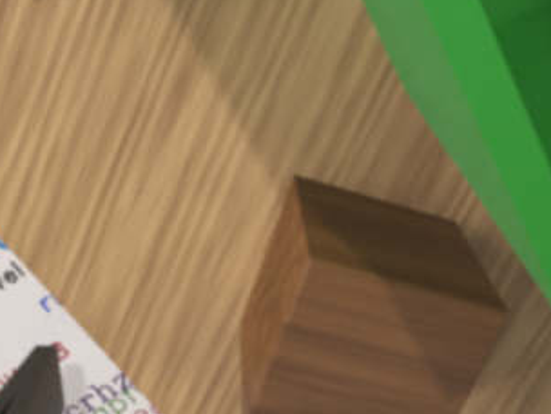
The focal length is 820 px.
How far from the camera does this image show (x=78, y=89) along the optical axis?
156 millimetres

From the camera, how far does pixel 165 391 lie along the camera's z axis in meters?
0.186

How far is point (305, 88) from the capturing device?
0.158m

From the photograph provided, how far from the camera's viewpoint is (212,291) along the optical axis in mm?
176

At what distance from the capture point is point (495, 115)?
7.2 centimetres

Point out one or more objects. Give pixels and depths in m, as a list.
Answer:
- block (365,329): 0.139 m

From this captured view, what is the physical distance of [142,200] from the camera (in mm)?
167

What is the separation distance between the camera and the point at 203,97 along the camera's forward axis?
15.8 cm
